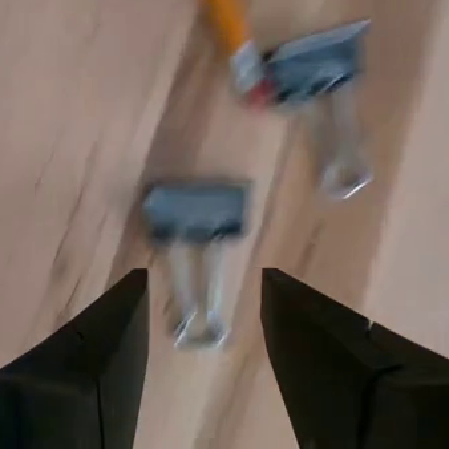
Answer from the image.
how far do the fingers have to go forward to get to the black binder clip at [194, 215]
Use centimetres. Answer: That'd be 3.5 cm.
